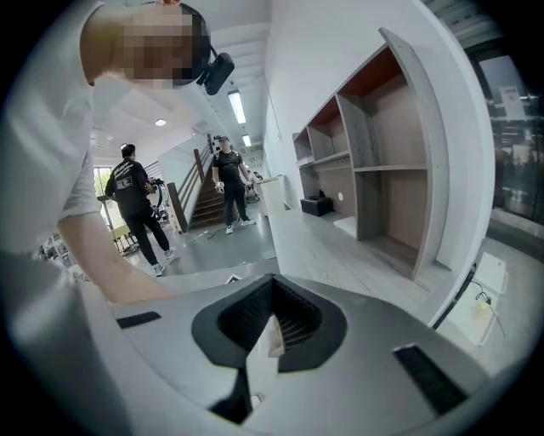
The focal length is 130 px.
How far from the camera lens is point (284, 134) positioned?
5.230ft

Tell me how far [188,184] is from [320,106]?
12.751 feet

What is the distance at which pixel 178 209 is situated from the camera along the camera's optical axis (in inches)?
110.47

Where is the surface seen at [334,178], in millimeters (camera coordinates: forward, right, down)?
(751, 372, -209)

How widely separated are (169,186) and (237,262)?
280.6 centimetres

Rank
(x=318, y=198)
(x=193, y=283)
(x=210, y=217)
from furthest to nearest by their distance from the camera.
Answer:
(x=210, y=217) → (x=193, y=283) → (x=318, y=198)

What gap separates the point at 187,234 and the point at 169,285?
1.952 meters

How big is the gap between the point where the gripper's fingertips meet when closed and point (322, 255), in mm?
387

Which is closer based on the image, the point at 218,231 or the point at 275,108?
the point at 275,108

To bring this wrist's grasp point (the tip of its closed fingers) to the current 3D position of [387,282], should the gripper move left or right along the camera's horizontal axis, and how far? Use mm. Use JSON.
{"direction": "right", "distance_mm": 297}

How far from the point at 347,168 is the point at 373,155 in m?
0.222

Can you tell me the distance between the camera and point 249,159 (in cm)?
419.0

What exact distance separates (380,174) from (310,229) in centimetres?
41.7

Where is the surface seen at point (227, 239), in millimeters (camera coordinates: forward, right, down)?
(2052, -807, 471)

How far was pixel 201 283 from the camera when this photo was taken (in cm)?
109.8

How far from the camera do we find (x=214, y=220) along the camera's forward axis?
10.229 feet

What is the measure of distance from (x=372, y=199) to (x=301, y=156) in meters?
0.681

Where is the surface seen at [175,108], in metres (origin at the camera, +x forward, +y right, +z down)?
(2.425, -2.780, -2.870)

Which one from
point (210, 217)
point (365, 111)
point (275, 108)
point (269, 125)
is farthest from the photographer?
point (210, 217)

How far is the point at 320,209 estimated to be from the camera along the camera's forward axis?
813 millimetres

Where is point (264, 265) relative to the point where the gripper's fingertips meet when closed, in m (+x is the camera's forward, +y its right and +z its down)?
(1.124, -0.099, 0.487)

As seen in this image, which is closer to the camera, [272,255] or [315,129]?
[315,129]

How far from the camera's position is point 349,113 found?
13.30 inches

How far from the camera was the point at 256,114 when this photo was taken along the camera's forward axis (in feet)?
10.060

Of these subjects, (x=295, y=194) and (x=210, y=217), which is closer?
(x=295, y=194)

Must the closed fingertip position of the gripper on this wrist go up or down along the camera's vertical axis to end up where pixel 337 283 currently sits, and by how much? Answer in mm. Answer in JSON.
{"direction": "down", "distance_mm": 141}

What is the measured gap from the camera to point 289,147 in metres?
1.570
